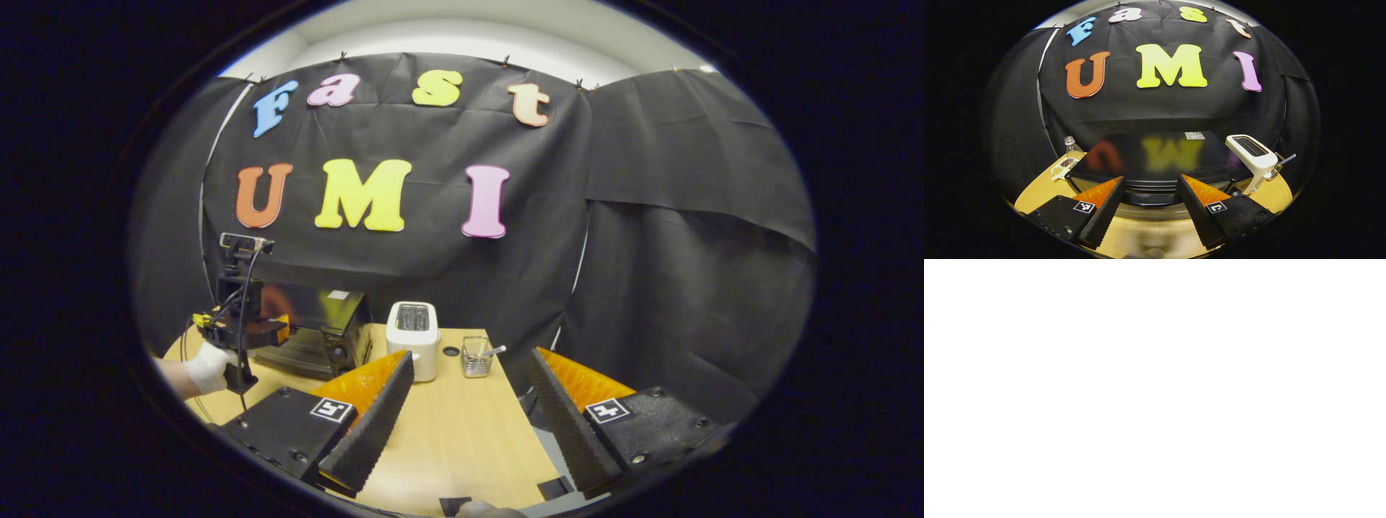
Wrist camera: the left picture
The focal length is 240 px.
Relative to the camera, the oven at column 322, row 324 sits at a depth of 394 millimetres.
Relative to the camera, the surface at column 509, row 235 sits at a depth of 850 millimetres.
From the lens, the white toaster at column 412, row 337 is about 470 millimetres away.
